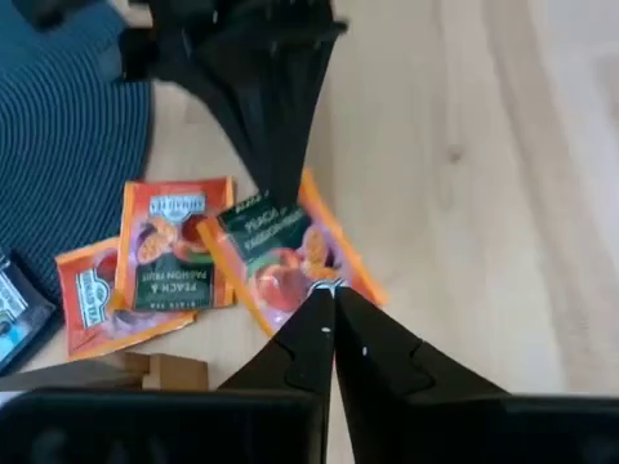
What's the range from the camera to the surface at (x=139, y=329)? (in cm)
approximately 22.1 centimetres

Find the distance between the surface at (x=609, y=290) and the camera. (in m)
approximately 0.202 metres

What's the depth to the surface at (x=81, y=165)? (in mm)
approximately 271 millimetres

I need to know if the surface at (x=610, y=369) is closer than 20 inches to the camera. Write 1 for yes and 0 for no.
1

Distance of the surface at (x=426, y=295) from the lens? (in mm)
approximately 212 millimetres

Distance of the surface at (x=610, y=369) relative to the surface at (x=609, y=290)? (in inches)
approximately 1.4 inches

